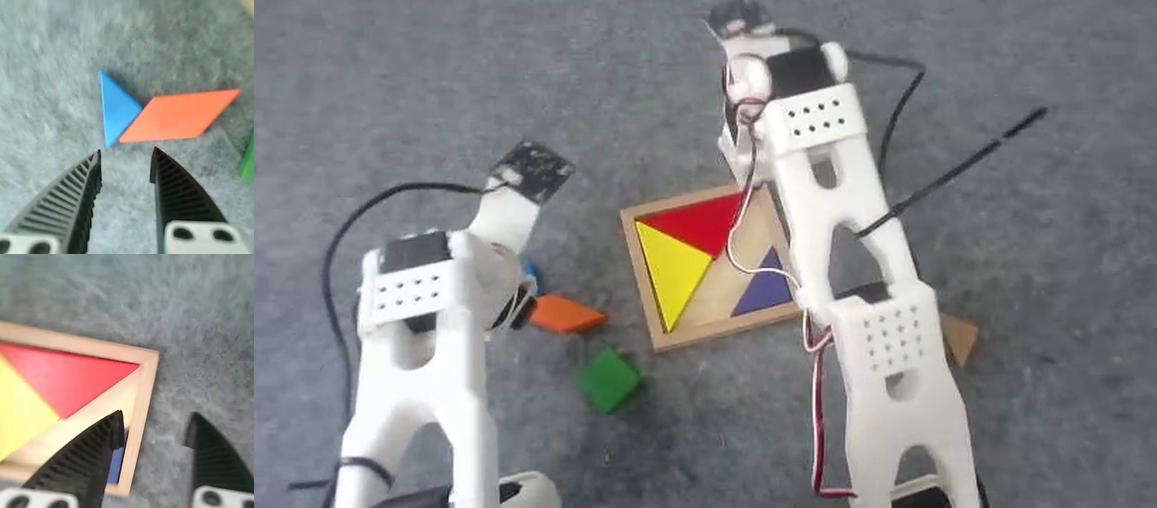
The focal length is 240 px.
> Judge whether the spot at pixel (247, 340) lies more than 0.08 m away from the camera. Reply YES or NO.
YES
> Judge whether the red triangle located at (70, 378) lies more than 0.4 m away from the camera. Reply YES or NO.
NO
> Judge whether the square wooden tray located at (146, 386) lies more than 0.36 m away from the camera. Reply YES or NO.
NO
